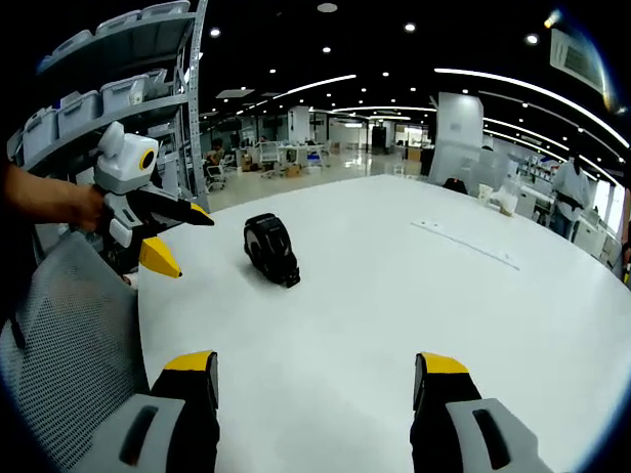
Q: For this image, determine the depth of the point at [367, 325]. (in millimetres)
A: 228mm.
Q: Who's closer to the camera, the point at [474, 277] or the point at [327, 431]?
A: The point at [327, 431].
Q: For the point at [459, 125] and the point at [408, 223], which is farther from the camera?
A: The point at [459, 125].
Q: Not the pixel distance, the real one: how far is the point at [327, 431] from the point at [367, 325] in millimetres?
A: 130mm.
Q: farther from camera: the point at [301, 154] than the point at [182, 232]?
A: Yes.
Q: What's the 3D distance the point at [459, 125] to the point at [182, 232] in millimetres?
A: 6054mm.
